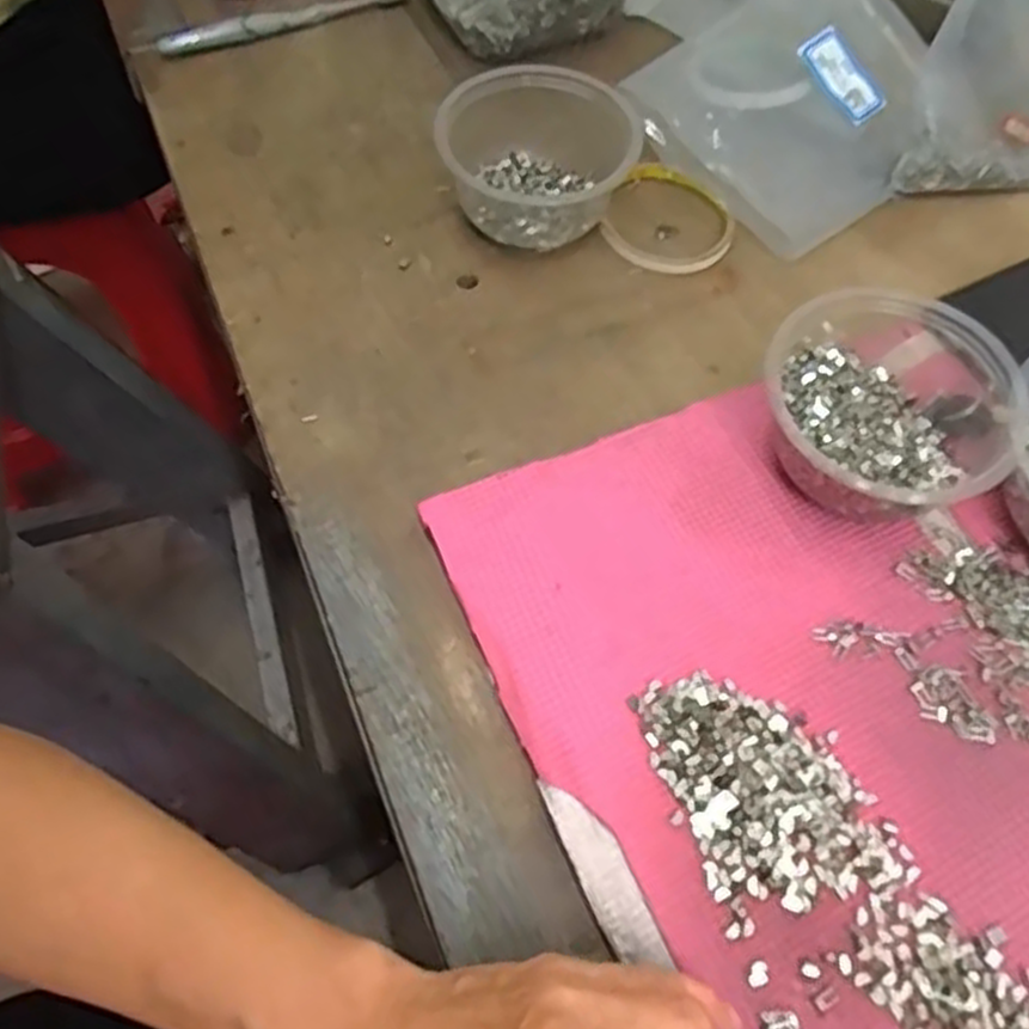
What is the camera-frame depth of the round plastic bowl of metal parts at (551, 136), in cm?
55.0
